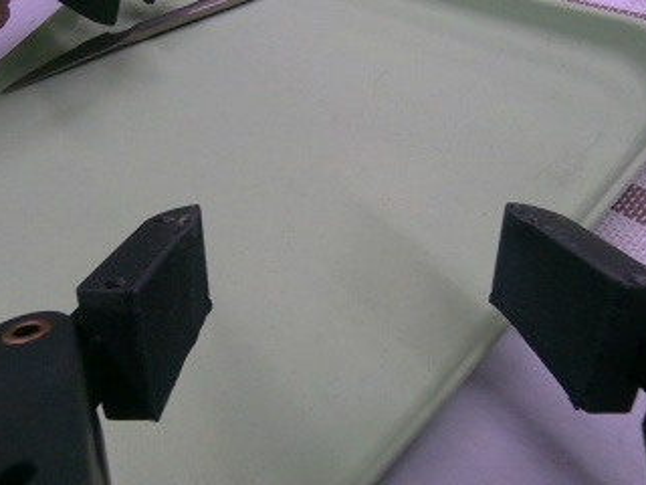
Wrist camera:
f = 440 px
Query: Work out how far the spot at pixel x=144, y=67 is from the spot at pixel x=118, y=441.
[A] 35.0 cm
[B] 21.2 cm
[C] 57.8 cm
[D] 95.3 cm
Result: [B]
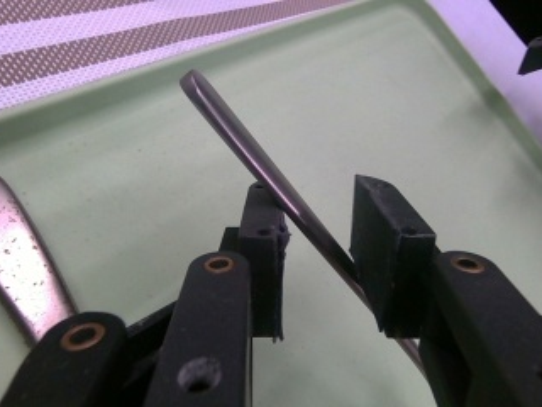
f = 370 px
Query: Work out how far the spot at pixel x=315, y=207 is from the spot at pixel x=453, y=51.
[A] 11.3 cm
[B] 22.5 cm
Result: [B]
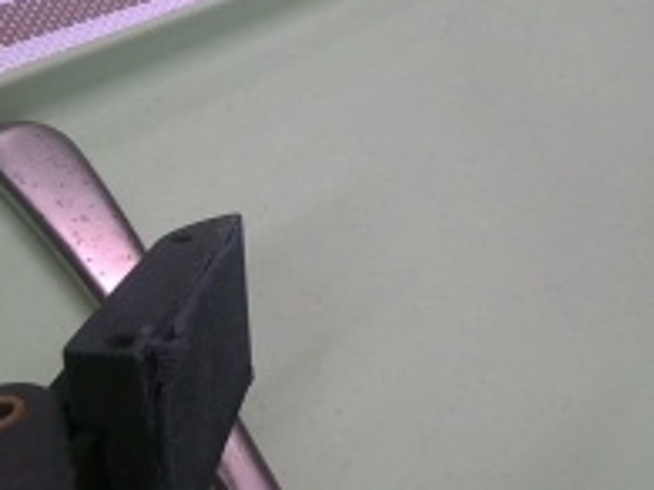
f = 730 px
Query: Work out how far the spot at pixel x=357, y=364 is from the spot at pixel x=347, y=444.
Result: 1.8 cm
